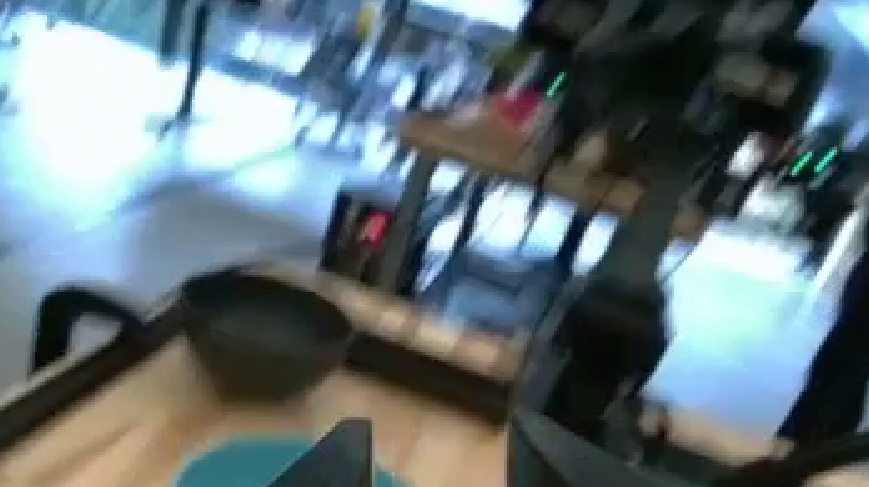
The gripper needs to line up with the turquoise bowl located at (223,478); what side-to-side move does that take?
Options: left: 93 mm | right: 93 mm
left: 93 mm
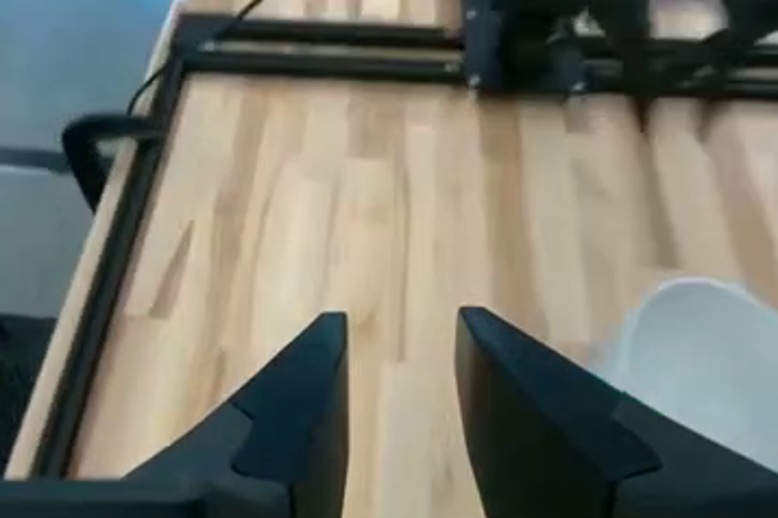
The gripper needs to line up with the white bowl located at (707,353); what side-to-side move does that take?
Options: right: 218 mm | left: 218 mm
right: 218 mm
